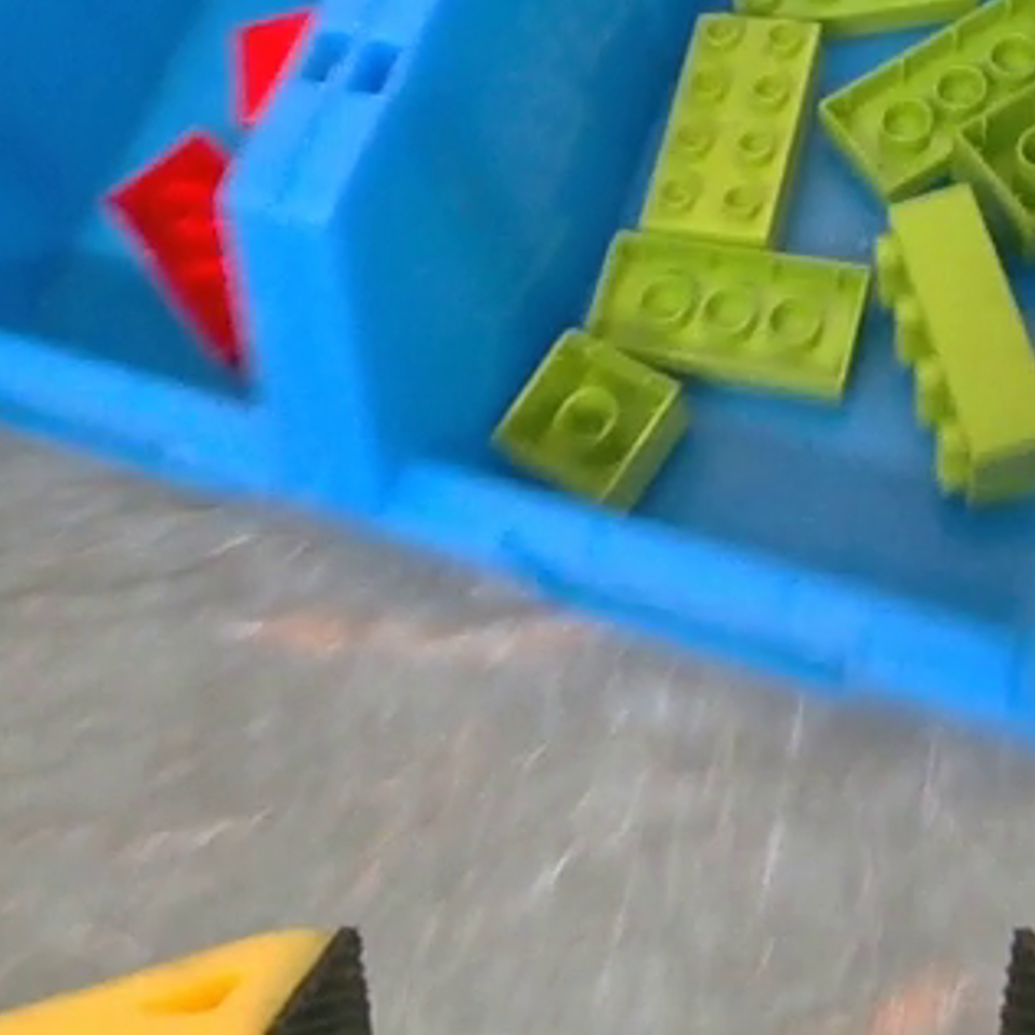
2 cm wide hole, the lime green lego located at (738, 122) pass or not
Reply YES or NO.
NO.

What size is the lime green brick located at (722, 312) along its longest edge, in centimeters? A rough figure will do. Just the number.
6

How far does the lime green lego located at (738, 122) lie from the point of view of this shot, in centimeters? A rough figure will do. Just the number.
32

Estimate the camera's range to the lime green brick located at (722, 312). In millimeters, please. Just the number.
306

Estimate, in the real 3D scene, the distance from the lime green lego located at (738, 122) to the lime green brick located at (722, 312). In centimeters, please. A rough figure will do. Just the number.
5

